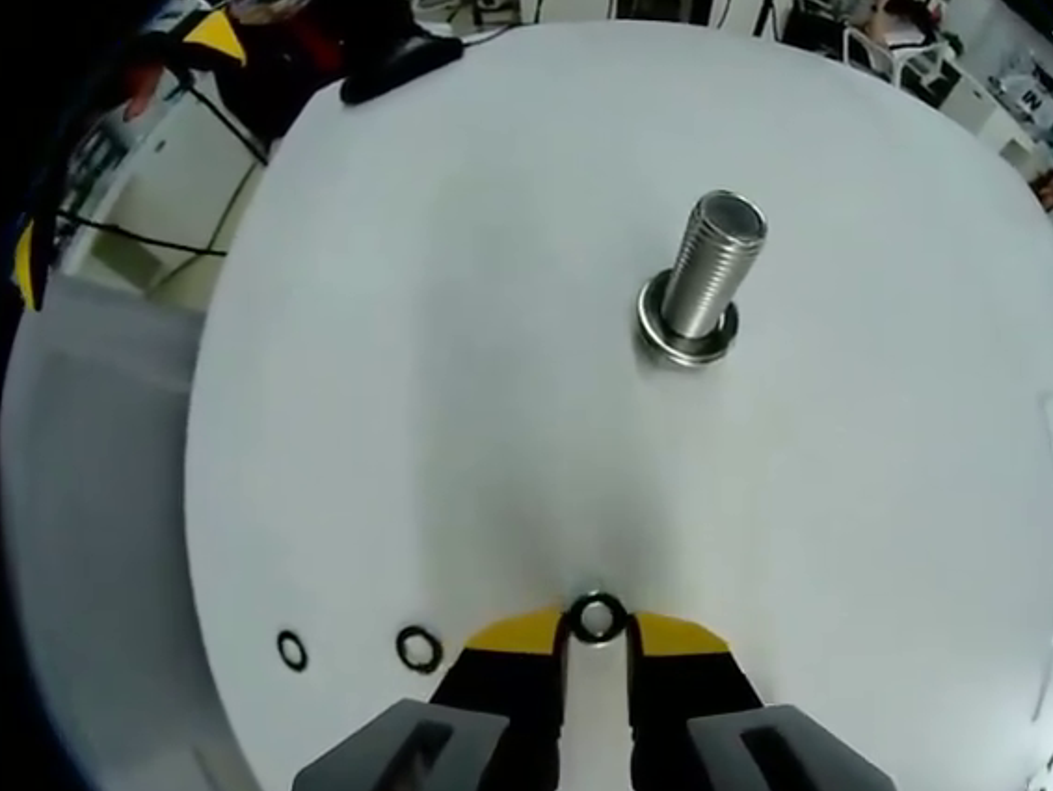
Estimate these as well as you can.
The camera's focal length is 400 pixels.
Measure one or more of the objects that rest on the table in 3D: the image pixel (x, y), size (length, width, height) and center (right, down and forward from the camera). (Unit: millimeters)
1. silver metal bolt: [687, 313], [34, 26, 66], [48, -30, 107] mm

